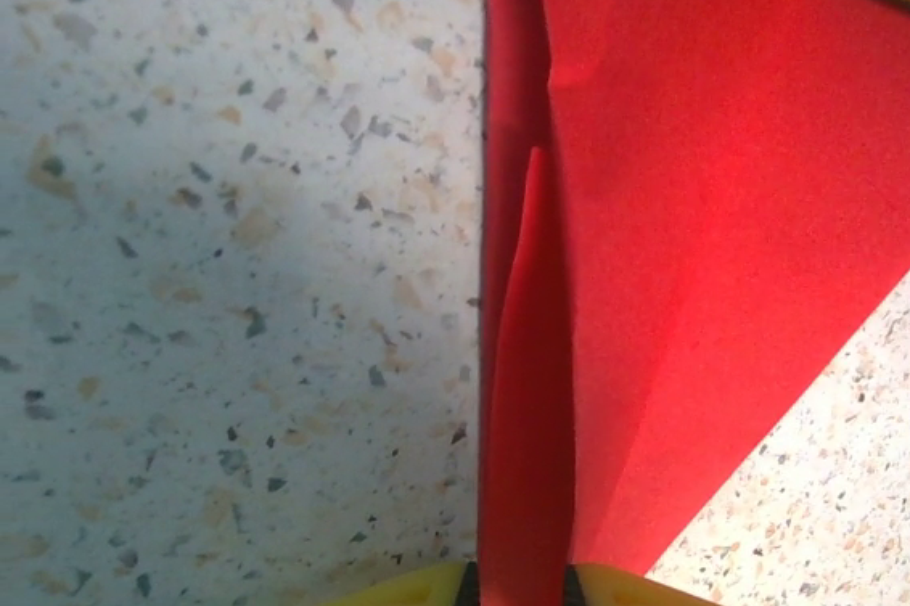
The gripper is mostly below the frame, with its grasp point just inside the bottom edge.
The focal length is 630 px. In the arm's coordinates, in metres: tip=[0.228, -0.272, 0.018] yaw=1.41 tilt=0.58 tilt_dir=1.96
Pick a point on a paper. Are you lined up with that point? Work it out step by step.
Paper: pixel (528, 463)
Where the gripper would land: (497, 570)
Error right in the image: about 0.005 m
Error up in the image: about 0.017 m
Image right, in the arm's axes = (cos(yaw), sin(yaw)) = (cos(1.41), sin(1.41)) = (0.160, 0.987)
Image up, in the arm's axes = (-sin(yaw), cos(yaw)) = (-0.987, 0.160)
Move = error right * image right + error up * image up = 0.005 * (0.160, 0.987) + 0.017 * (-0.987, 0.160) = (-0.016, 0.008) m
Target = tip + move = (0.228, -0.272) + (-0.016, 0.008) = (0.212, -0.264) m
Distance to move = sqrt((-0.016)^2 + 0.008^2) = 0.018 m
Lined up (within 0.02 m)? 0.018 < 0.02, so yes
